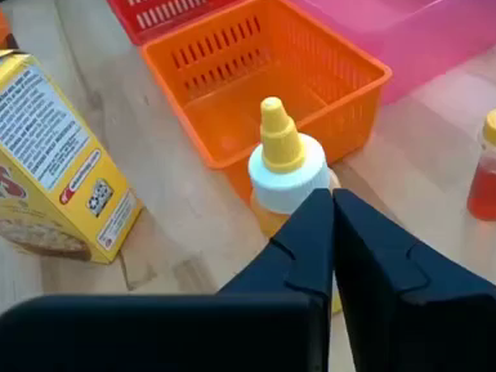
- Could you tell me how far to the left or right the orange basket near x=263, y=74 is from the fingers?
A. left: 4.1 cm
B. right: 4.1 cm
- A
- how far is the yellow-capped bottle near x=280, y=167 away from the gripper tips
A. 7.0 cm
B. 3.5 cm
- B
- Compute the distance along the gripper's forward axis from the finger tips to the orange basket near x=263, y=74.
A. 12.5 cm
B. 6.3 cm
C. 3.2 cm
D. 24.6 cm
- D
